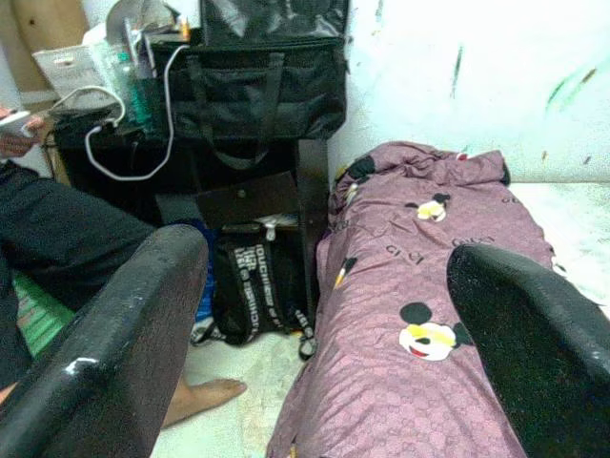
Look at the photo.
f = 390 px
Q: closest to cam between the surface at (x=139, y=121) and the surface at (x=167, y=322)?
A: surface at (x=167, y=322)
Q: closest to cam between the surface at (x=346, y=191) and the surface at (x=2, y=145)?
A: surface at (x=2, y=145)
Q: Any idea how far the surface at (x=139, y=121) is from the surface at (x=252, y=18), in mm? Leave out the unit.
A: 446
